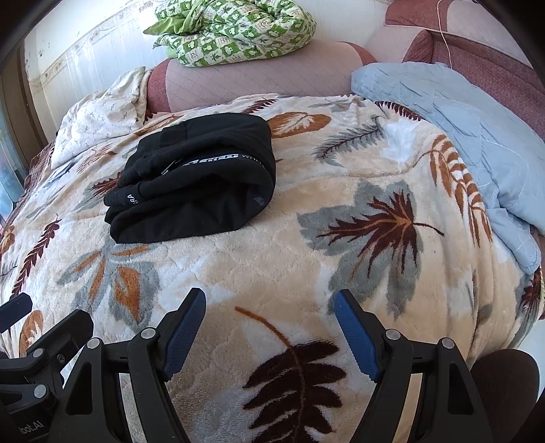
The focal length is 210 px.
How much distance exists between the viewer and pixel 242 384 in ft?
0.317

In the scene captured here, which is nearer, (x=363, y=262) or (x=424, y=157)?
(x=363, y=262)

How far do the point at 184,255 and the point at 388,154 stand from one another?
0.295 m

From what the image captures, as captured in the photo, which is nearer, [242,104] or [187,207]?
[187,207]

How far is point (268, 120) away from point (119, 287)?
351 mm

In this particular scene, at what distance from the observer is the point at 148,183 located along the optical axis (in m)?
0.148

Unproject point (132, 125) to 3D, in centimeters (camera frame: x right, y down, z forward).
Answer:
(-37.9, -30.2, 42.8)

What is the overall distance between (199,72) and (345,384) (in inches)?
27.92

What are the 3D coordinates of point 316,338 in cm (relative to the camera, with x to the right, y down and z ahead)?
(2.8, 6.2, 11.2)

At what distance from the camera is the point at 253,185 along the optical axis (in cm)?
15.8

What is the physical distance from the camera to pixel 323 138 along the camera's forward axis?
0.958 ft

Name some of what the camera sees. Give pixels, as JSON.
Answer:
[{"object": "light blue quilt", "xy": [459, 129]}]

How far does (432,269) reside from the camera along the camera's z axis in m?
0.131

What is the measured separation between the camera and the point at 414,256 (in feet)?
0.466

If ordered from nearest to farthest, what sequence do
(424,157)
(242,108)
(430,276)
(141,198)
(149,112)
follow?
(430,276) → (141,198) → (424,157) → (242,108) → (149,112)

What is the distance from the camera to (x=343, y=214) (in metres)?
0.177

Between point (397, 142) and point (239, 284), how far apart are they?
0.973 feet

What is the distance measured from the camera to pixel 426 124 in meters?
0.202
